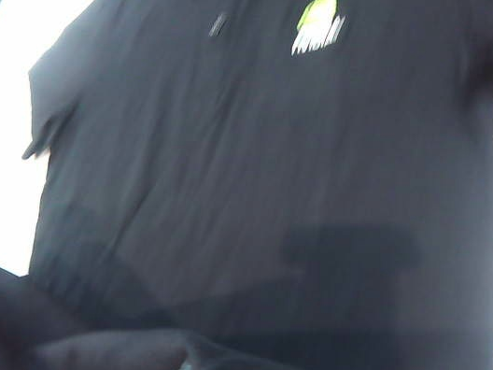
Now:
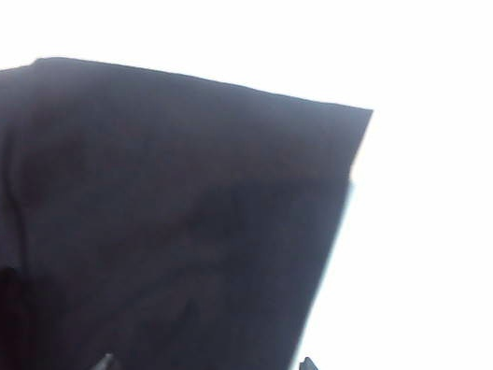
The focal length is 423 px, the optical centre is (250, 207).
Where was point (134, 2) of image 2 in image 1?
out of view
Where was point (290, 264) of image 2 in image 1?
out of view
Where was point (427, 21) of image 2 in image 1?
out of view
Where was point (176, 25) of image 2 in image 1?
out of view
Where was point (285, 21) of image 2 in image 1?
out of view
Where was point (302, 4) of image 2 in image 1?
out of view
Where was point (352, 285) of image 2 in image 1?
out of view
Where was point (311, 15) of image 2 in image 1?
out of view
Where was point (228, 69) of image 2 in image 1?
out of view
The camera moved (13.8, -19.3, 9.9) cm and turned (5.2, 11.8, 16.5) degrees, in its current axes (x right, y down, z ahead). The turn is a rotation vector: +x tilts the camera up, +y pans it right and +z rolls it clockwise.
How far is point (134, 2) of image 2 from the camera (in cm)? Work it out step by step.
Match in image 1: out of view, so can't triangulate
Estimated depth ≈ 23.9 cm
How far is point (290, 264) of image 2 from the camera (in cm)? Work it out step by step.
Match in image 1: out of view, so can't triangulate
Estimated depth ≈ 17.1 cm
